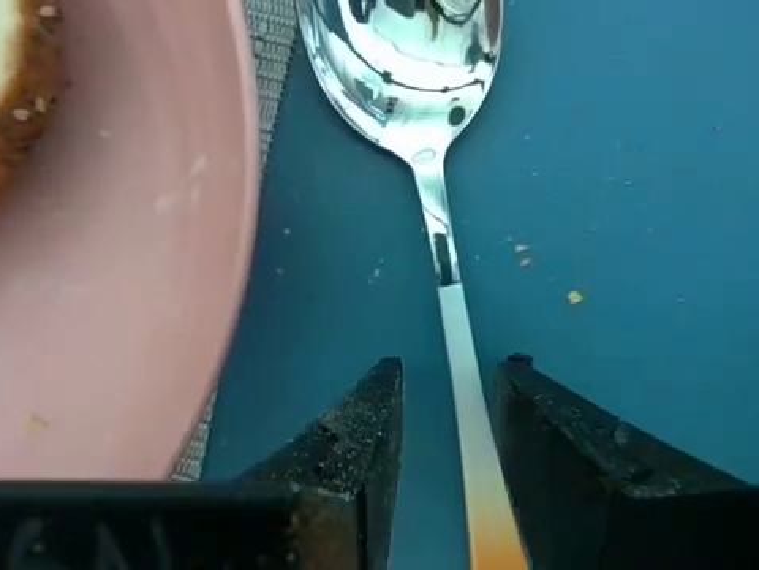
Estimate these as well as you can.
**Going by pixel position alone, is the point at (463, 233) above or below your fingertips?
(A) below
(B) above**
B

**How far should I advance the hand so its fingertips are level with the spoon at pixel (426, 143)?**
1.6 cm

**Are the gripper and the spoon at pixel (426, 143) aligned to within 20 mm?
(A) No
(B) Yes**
A

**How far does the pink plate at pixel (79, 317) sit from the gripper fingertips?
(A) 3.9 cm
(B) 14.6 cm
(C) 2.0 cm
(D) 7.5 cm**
D

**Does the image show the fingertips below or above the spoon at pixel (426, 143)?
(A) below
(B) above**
A

